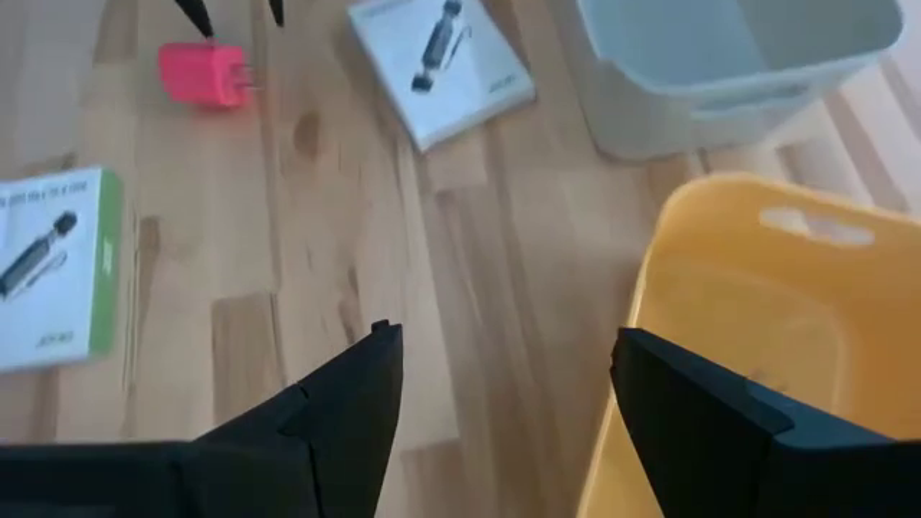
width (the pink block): 3.6 cm
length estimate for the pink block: 5.0 cm
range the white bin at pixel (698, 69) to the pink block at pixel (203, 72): 31.0 cm
